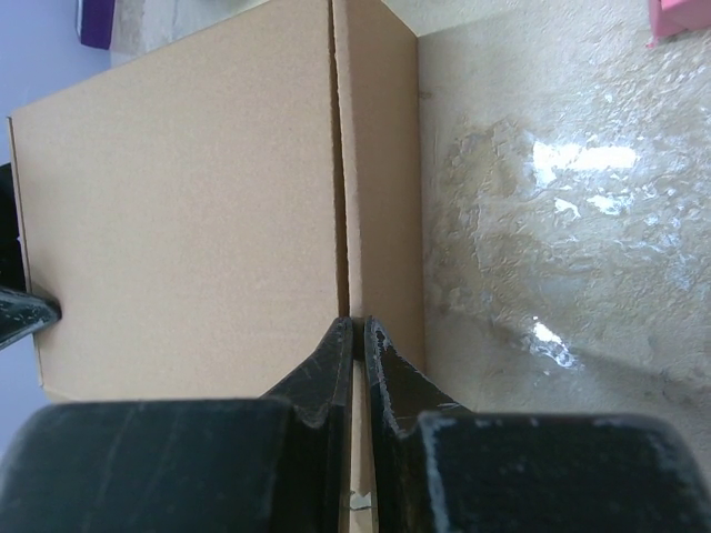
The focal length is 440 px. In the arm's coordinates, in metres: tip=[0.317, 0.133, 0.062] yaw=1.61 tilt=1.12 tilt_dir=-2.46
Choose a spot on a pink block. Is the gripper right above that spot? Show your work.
Pink block: at (672, 17)
Going straight down, the gripper lands at: (461, 310)
Gap right in the image ≈ 0.078 m
Gap up in the image ≈ 0.083 m
Image right, in the arm's axes = (cos(yaw), sin(yaw)) = (cos(1.61), sin(1.61)) = (-0.039, 0.999)
Image up, in the arm's axes = (-sin(yaw), cos(yaw)) = (-0.999, -0.039)
Move = gap right × image right + gap up × image up = 0.078 × (-0.039, 0.999) + 0.083 × (-0.999, -0.039) = (-0.086, 0.075) m
New position = tip + move = (0.317, 0.133) + (-0.086, 0.075) = (0.231, 0.208) m
Length of the move = √((-0.086)² + 0.075²) = 0.114 m
Lined up (within 0.02 m)? 0.114 ≥ 0.02, so no
